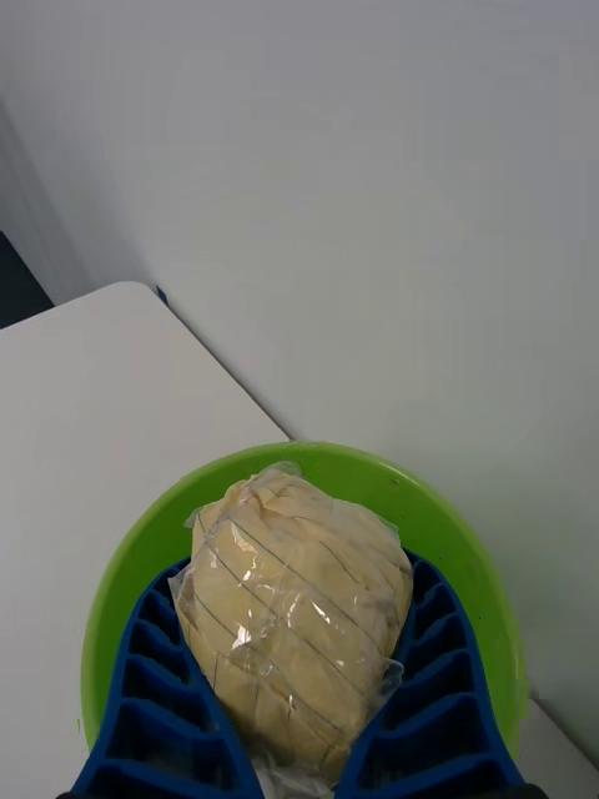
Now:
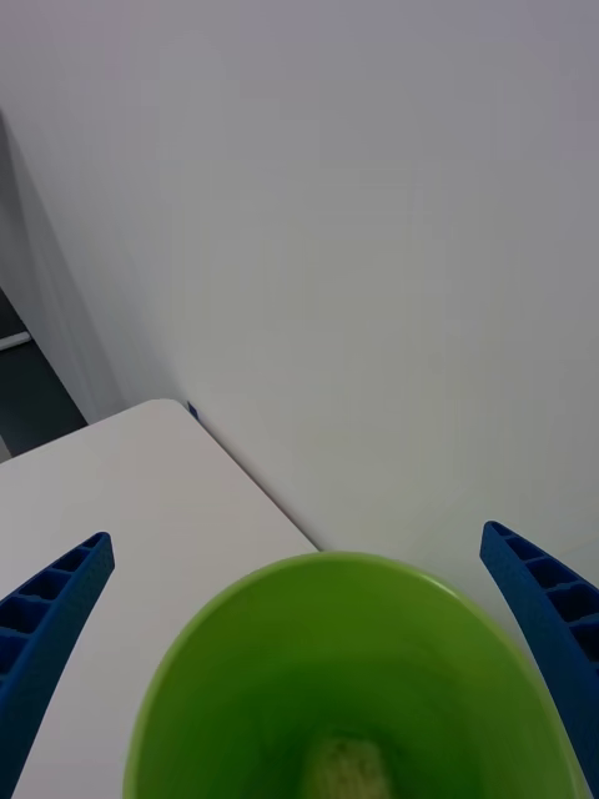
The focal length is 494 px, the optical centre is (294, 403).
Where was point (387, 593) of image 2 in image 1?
[353, 484]
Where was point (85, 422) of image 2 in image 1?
[54, 307]
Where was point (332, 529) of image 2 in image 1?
[304, 419]
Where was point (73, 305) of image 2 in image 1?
[27, 174]
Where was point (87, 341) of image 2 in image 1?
[47, 217]
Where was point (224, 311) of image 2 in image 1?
[189, 181]
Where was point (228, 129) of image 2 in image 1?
out of view
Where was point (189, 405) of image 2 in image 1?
[157, 288]
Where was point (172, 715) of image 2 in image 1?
[133, 599]
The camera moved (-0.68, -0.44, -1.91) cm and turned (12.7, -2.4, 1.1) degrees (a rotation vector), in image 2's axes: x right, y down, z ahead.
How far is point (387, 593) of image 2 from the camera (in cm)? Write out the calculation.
In image 1: (353, 484)
Lens distortion: small
Without the rotation = (353, 484) rotated by (-12.7, 2.4, -1.1) degrees = (381, 602)
Parallax in y = 602 - 593 = 9 px, too small to triangulate
Depth by eye ≈ 24.6 cm
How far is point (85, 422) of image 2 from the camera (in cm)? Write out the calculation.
In image 1: (54, 307)
Lens distortion: small
Without the rotation = (54, 307) rotated by (-12.7, 2.4, -1.1) degrees = (82, 423)
Parallax in x = 82 - 85 = -3 px, too small to triangulate
Depth by eye ≈ 190.7 cm
